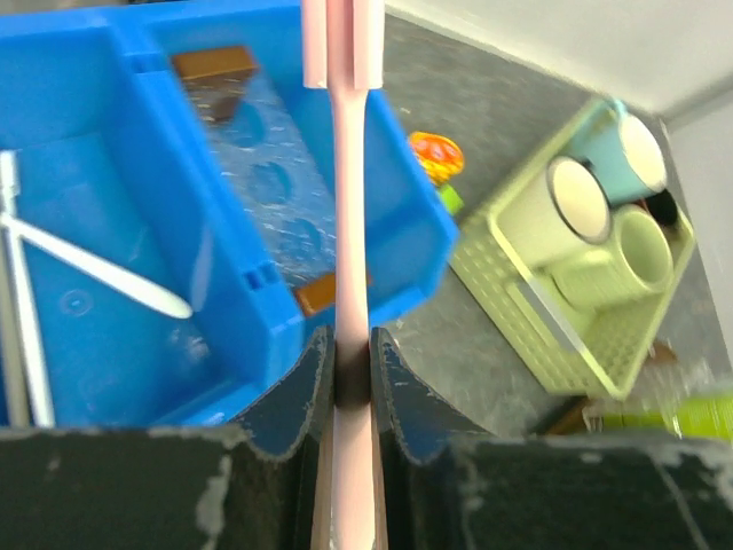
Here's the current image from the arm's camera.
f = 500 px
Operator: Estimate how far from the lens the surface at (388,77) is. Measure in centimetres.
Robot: Roughly 52 cm.
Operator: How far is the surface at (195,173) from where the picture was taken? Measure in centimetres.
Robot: Roughly 27 cm.
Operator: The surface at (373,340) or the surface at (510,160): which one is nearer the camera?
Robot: The surface at (373,340).
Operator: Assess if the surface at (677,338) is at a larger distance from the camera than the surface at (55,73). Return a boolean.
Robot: True
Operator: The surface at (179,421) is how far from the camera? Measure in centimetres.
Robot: Roughly 30 cm.
